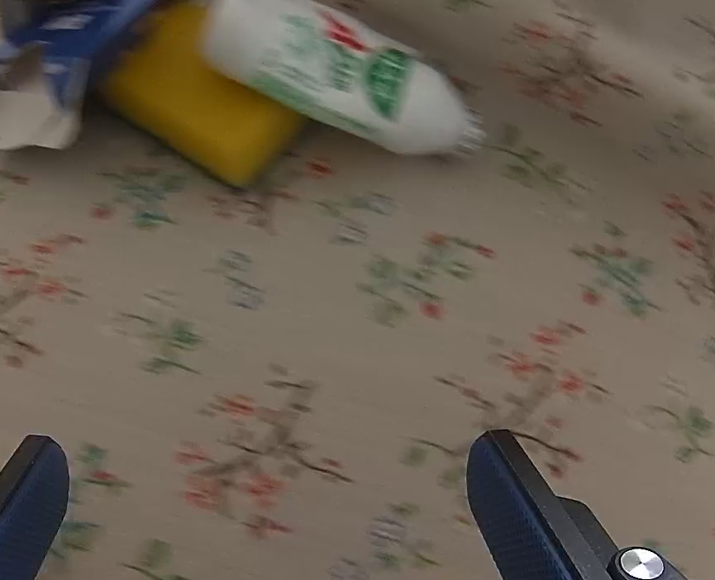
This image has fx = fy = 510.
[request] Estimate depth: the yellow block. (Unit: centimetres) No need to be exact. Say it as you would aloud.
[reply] Twenty-one centimetres
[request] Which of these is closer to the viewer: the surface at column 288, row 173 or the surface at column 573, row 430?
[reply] The surface at column 573, row 430
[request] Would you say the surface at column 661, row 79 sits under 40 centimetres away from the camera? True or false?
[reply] True
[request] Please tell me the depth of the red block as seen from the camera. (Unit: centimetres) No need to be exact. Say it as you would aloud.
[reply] Red block not visible
